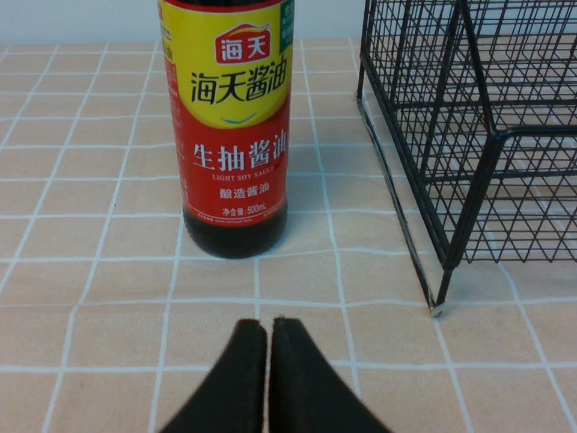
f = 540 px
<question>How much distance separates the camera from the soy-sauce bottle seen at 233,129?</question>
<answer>approx. 25.8 centimeters</answer>
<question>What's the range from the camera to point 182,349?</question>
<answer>approx. 27.3 centimeters</answer>
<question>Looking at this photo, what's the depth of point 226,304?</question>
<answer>approx. 29.7 centimeters</answer>
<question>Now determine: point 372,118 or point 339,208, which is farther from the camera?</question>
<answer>point 372,118</answer>
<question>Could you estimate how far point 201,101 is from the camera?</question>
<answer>approx. 24.8 centimeters</answer>
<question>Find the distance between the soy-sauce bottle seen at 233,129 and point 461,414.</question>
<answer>approx. 16.9 centimeters</answer>
